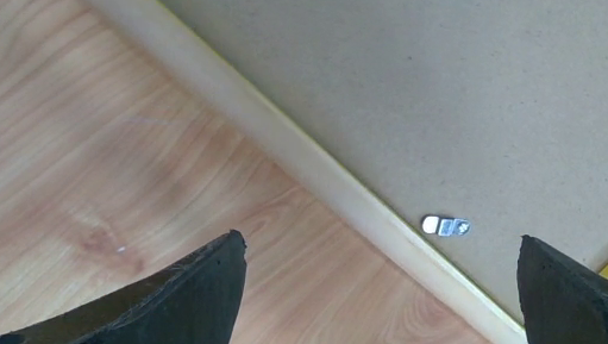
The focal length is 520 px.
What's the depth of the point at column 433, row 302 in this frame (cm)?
The point at column 433, row 302 sits about 24.1 centimeters away.
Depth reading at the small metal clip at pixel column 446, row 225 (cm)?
Around 22.6 centimeters.
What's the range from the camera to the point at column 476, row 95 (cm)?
The point at column 476, row 95 sits about 20.9 centimeters away.
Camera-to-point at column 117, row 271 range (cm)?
The camera is 21.9 centimeters from the point at column 117, row 271.
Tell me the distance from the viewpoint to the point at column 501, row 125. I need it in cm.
About 21.5 centimeters.
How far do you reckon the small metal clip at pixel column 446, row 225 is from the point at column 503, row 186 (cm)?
Approximately 3.2 centimeters.
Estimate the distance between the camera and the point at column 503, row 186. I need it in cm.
I'd say 22.4 centimeters.
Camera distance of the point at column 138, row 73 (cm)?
Its depth is about 19.5 centimeters.
